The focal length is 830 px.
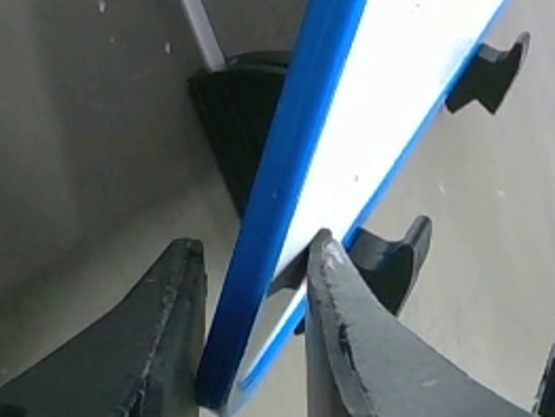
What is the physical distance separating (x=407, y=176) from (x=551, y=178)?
0.226m

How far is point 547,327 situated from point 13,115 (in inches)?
13.94

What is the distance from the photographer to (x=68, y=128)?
0.154m

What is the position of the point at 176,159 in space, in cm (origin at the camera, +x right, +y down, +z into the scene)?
(-2.2, -1.1, 18.2)

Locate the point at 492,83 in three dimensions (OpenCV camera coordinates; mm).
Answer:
(81, -47, 312)

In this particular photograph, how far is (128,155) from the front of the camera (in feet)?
0.550

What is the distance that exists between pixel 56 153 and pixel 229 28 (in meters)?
0.073

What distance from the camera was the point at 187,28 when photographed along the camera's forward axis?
0.191 metres

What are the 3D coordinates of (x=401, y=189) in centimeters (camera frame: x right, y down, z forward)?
(4.2, -0.7, 28.7)

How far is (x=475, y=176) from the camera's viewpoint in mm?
361

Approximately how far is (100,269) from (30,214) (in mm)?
20

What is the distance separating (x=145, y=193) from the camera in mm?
171

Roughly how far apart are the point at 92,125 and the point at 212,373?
85 millimetres

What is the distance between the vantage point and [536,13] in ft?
1.676

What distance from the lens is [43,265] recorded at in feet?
0.475

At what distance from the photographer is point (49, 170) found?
14.8 centimetres

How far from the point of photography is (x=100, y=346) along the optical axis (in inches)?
3.58
